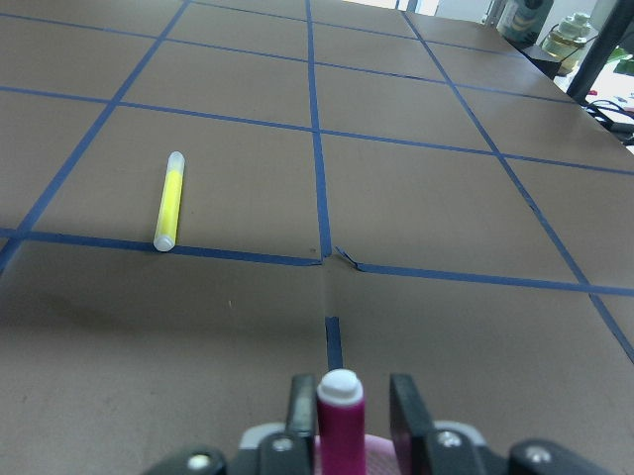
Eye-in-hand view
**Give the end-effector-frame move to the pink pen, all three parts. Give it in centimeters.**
It's 0.6 centimeters left, 1.6 centimeters up and 2.3 centimeters back.

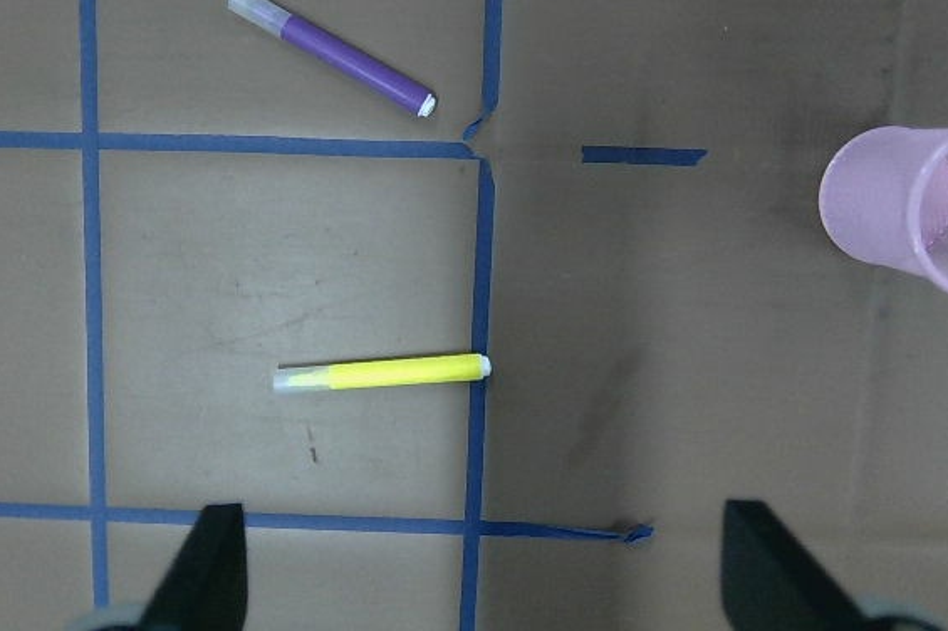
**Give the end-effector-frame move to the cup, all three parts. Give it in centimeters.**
It's 21.9 centimeters right, 5.6 centimeters up and 23.4 centimeters forward.

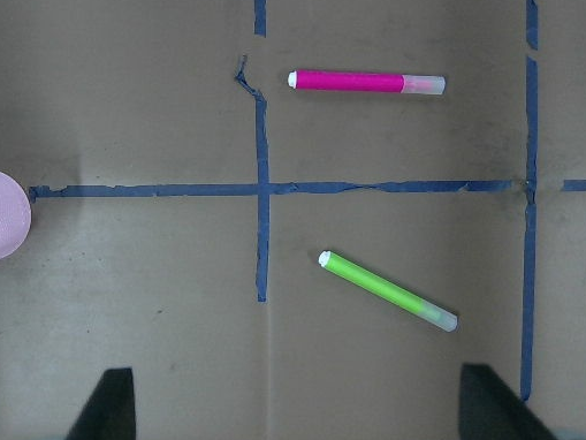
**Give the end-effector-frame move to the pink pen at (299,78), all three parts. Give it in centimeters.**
It's 2.6 centimeters right, 12.2 centimeters up and 31.1 centimeters forward.

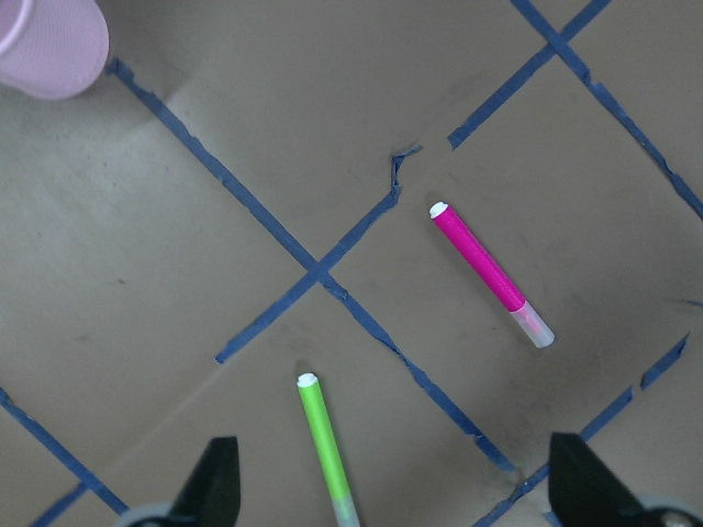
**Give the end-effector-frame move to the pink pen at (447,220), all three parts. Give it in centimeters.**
It's 5.5 centimeters right, 7.0 centimeters up and 21.3 centimeters forward.

